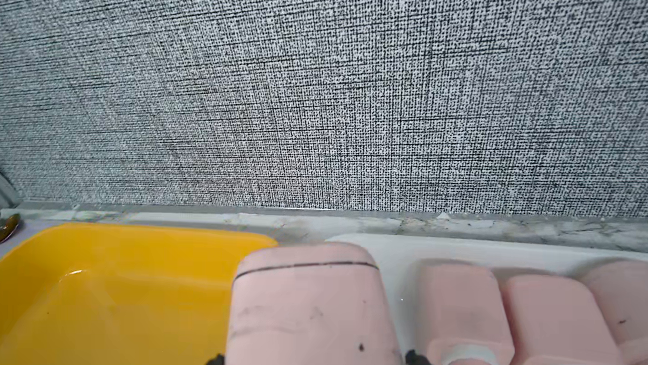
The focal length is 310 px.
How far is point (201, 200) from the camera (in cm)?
52.1
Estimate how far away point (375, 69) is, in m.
0.348
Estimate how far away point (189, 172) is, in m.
0.498
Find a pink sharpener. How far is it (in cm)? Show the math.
Pixel: (308, 310)
Edge pixels: (224, 356), (400, 351)
Apparent size = sqrt((400 - 224)**2 + (356 - 351)**2) = 176 px
True size ~ 4.7 cm
Depth = focal length * true size / apparent size = 310 * 4.7 / 176 = 8.3 cm
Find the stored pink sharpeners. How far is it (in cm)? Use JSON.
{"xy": [555, 334], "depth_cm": 20.0}
